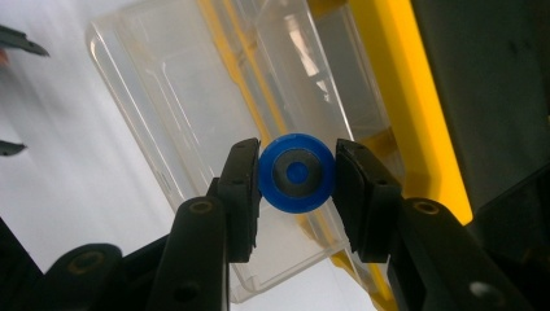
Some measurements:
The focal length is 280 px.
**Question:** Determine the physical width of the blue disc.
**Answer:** 2.4 cm

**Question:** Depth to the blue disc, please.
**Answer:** 9.0 cm

